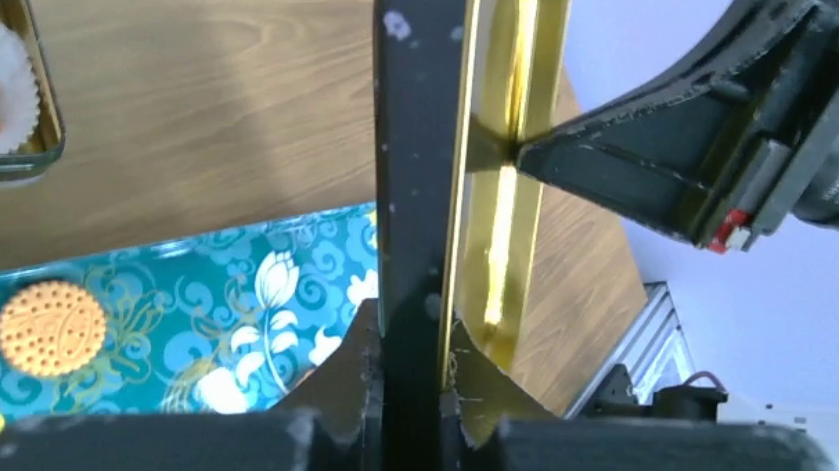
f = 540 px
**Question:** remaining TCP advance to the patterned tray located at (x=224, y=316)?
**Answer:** 11.1 centimetres more.

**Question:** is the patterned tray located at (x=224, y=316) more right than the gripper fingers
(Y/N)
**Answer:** N

